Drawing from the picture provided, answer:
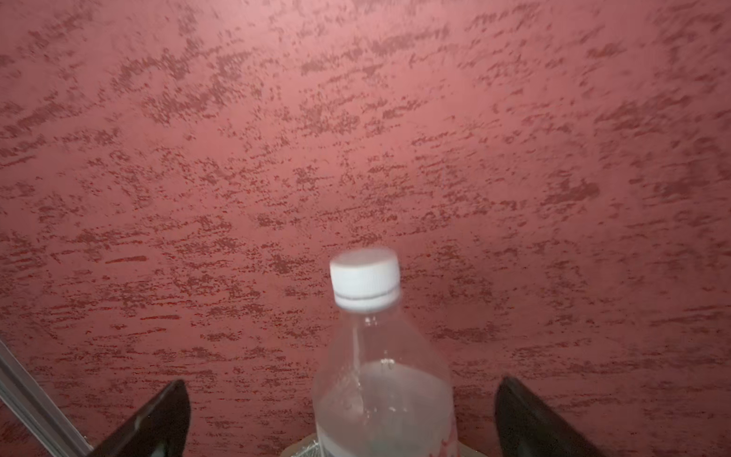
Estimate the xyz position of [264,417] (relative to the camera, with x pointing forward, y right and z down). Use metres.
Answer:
(0.476, -0.155, 0.269)

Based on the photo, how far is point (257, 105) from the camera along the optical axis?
0.27 m

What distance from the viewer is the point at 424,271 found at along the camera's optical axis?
0.33 metres

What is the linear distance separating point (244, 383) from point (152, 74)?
382mm

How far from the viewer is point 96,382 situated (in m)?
0.49

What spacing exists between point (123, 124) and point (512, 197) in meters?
0.37

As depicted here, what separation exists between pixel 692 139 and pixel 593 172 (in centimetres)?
6.6

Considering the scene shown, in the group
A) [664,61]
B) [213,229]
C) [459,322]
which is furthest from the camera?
[459,322]

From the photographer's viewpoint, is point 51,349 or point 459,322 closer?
point 459,322

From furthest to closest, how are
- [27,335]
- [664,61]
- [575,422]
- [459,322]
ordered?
[27,335] > [575,422] > [459,322] > [664,61]

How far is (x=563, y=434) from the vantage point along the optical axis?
7.6cm

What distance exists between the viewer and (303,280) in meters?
0.35

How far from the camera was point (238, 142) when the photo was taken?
0.929ft

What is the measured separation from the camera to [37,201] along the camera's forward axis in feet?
1.11

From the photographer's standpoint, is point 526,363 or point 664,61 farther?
point 526,363

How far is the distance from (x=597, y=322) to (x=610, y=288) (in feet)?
0.13

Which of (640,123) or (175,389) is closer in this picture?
(175,389)

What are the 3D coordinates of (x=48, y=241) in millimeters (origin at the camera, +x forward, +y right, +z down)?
(364, -401, 15)

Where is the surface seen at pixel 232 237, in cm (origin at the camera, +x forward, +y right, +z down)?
(33.2, -14.5, 0.9)

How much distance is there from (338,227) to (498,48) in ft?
0.63

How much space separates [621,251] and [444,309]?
0.16 meters

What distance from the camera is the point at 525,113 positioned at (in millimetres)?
257

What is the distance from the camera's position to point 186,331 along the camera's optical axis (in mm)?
409
